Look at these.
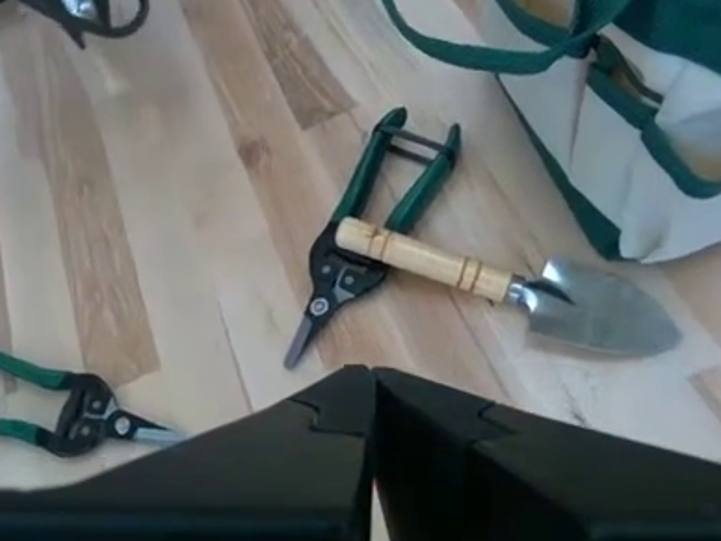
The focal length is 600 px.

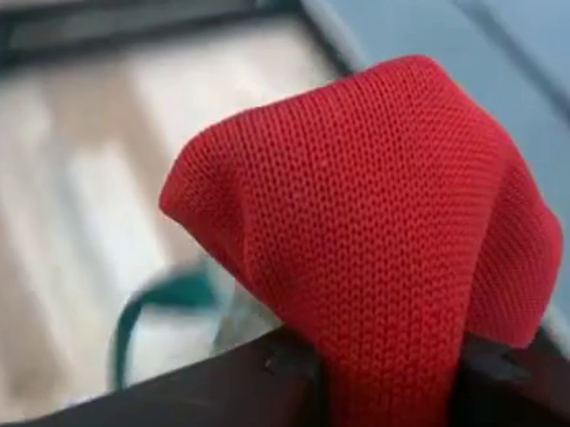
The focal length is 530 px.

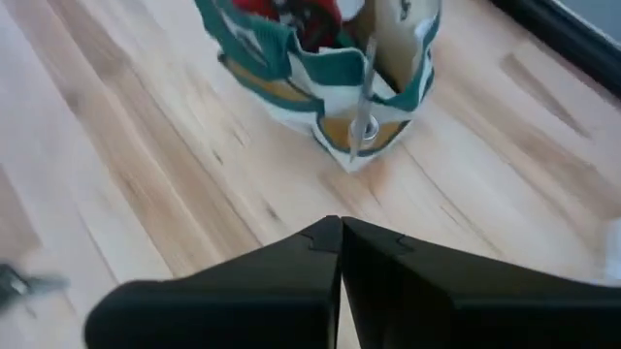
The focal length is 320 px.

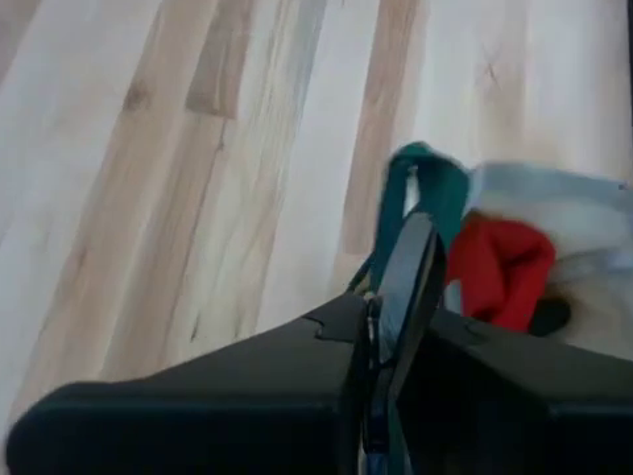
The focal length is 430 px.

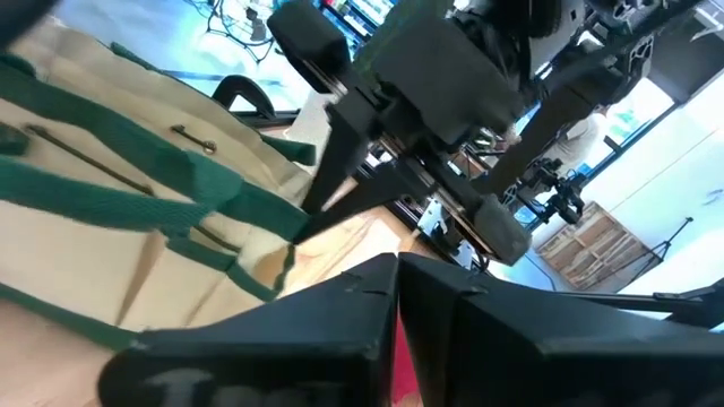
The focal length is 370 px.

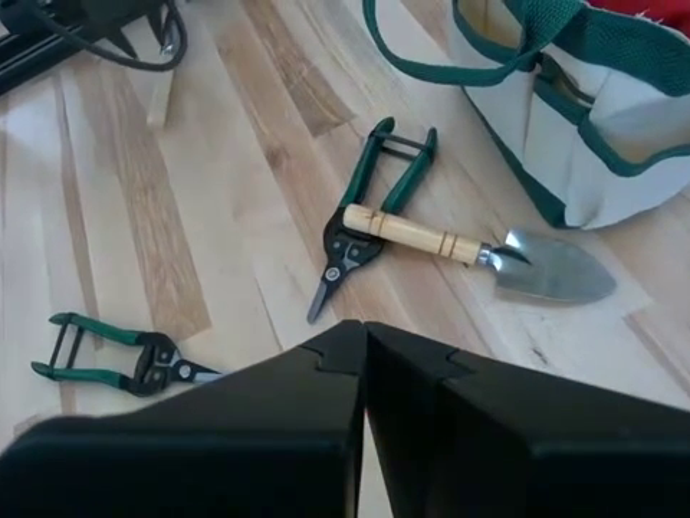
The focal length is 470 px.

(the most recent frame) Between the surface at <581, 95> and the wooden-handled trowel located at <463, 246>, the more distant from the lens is the wooden-handled trowel located at <463, 246>.
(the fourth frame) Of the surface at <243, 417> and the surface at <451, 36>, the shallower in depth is the surface at <243, 417>.
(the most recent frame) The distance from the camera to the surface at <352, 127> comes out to 38.9 cm.
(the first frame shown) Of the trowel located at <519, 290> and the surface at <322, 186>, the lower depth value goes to the trowel located at <519, 290>.
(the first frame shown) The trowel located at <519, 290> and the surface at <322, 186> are 13.5 cm apart.
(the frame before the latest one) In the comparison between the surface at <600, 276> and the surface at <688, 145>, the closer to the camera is the surface at <688, 145>.
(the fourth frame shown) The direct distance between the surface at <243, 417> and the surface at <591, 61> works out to 43.9 cm.
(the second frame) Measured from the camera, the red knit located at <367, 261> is 7.4 cm away.
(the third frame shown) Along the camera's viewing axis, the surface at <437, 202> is 27.1 cm out.
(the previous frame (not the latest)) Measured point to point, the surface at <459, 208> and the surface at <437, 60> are 9.4 cm apart.
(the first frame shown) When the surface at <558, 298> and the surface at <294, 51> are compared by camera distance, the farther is the surface at <294, 51>.
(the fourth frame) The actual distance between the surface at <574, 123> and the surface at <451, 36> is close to 12.5 cm.
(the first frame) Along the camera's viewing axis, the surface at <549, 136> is 32.0 cm out.
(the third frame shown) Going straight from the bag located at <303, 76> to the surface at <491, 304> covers 15.6 cm.
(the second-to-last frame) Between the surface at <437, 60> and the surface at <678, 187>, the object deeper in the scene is the surface at <678, 187>.
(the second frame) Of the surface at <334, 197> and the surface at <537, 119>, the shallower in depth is the surface at <334, 197>.
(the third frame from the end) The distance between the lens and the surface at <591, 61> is 35.9 cm.
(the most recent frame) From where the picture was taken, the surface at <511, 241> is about 31.6 cm away.
